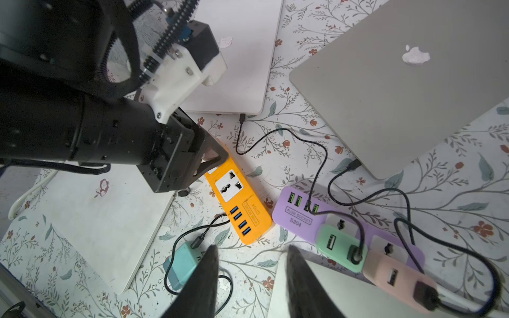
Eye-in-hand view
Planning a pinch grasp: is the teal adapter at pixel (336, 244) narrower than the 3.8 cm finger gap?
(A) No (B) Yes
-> B
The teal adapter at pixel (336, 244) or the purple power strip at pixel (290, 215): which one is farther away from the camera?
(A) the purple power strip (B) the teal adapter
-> A
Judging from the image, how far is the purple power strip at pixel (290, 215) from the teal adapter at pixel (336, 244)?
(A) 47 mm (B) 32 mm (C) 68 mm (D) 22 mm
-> C
